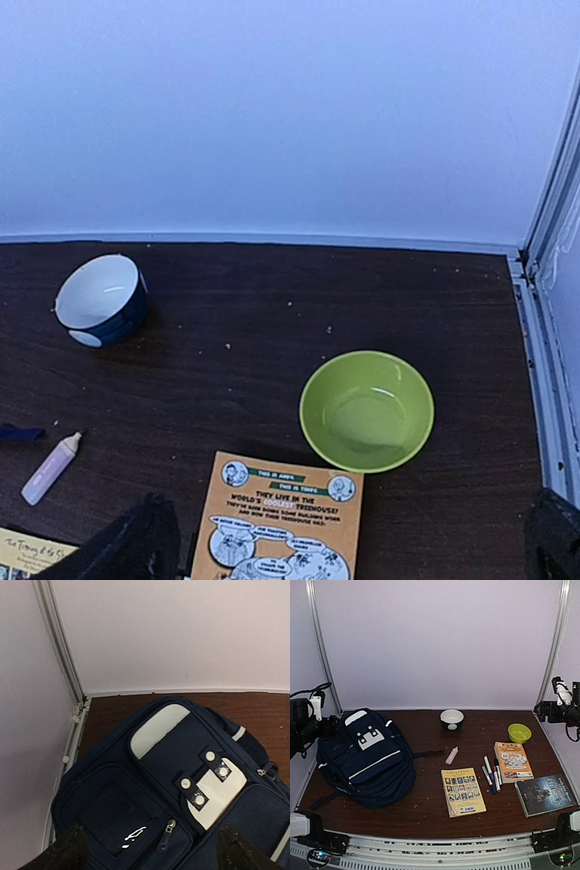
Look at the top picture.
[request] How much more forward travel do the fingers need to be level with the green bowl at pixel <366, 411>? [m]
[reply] about 0.247 meters
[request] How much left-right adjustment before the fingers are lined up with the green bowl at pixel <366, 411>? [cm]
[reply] right 2.0 centimeters
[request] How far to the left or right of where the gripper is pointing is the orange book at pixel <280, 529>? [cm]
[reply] left 5.2 centimeters
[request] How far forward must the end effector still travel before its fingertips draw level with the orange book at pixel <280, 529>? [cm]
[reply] about 14.1 centimeters
